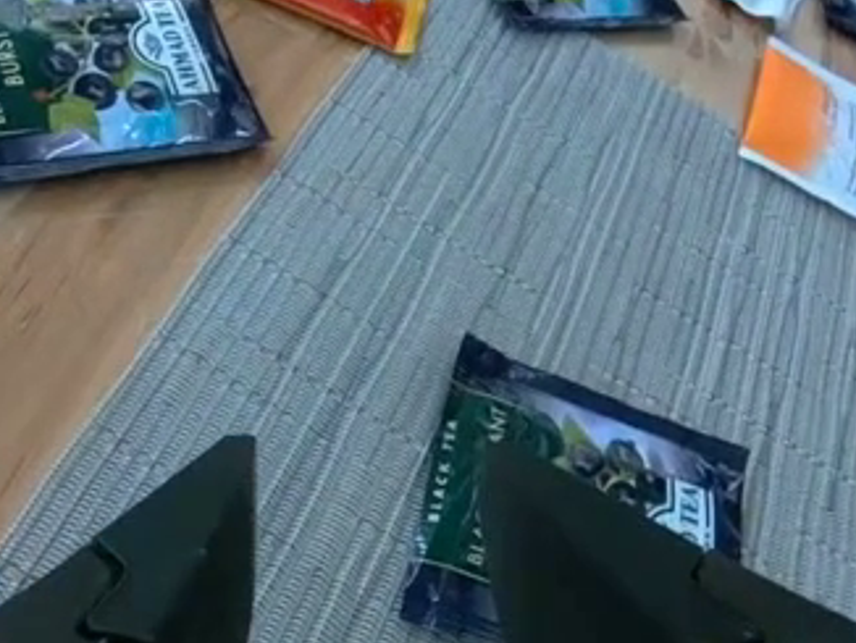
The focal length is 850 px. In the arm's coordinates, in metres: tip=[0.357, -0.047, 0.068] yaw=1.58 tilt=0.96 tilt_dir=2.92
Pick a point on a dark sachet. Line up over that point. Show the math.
Dark sachet: pixel (82, 80)
Spot straight below the gripper: (257, 607)
Gap right in the picture ≈ -0.050 m
Gap up in the picture ≈ 0.113 m
Picture right, in the arm's axes = (cos(yaw), sin(yaw)) = (cos(1.58), sin(1.58)) = (-0.009, 1.000)
Picture up, in the arm's axes = (-sin(yaw), cos(yaw)) = (-1.000, -0.009)
Move = gap right × picture right + gap up × picture up = -0.050 × (-0.009, 1.000) + 0.113 × (-1.000, -0.009) = (-0.113, -0.051) m
Target = tip + move = (0.357, -0.047) + (-0.113, -0.051) = (0.244, -0.098) m
Length of the move = √((-0.113)² + (-0.051)²) = 0.124 m
Already lined up (within 0.02 m)? 0.124 ≥ 0.02, so no
